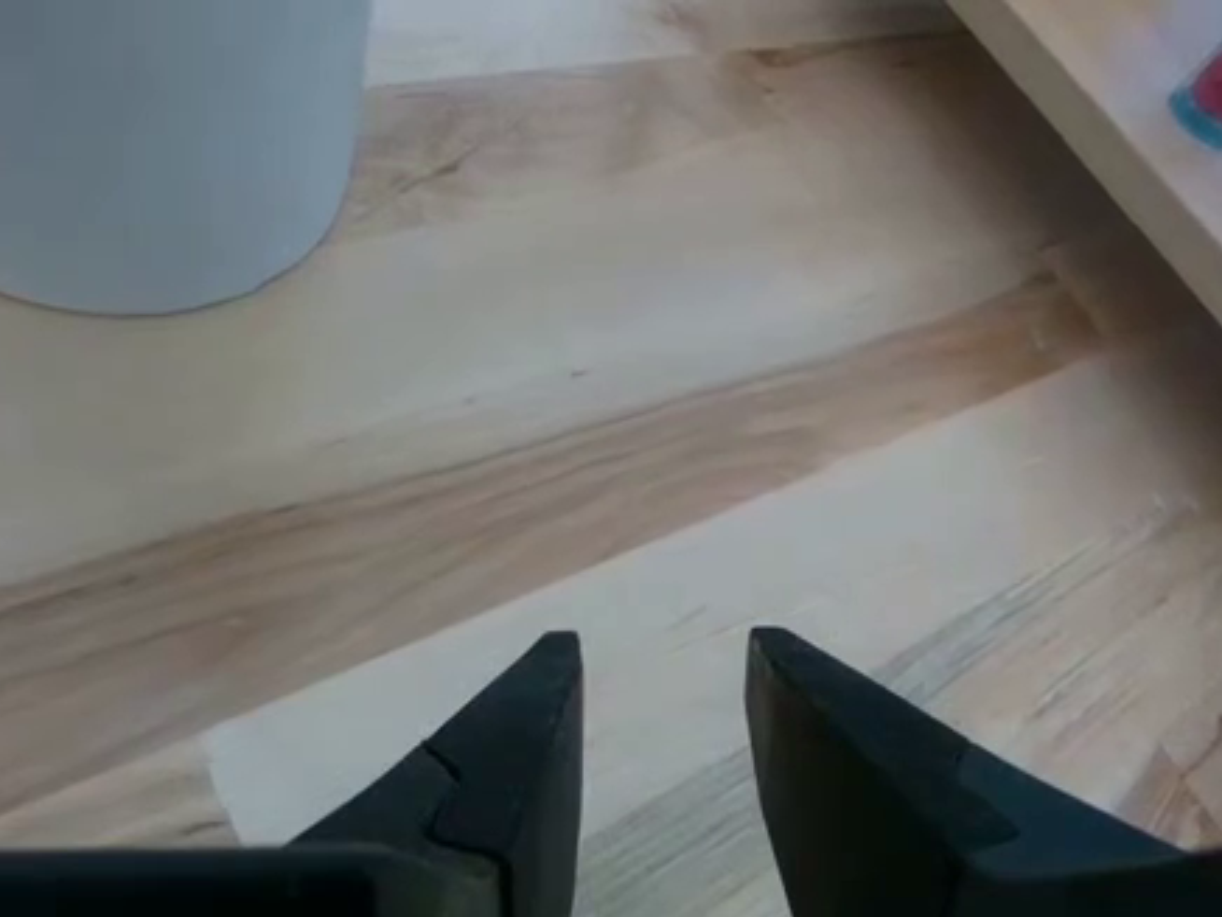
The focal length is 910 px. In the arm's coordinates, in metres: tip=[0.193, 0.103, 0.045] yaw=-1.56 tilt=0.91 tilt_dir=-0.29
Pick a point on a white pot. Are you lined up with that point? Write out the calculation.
White pot: pixel (102, 141)
Going straight down, the gripper lands at: (530, 769)
Error right in the image ≈ -0.080 m
Error up in the image ≈ 0.073 m
Image right, in the arm's axes = (cos(yaw), sin(yaw)) = (cos(-1.56), sin(-1.56)) = (0.011, -1.000)
Image up, in the arm's axes = (-sin(yaw), cos(yaw)) = (1.000, 0.011)
Move = error right × image right + error up × image up = -0.080 × (0.011, -1.000) + 0.073 × (1.000, 0.011) = (0.072, 0.081) m
Goal = tip + move = (0.193, 0.103) + (0.072, 0.081) = (0.265, 0.184) m
Distance to move = √(0.072² + 0.081²) = 0.108 m
Lined up (within 0.02 m)? 0.108 ≥ 0.02, so no
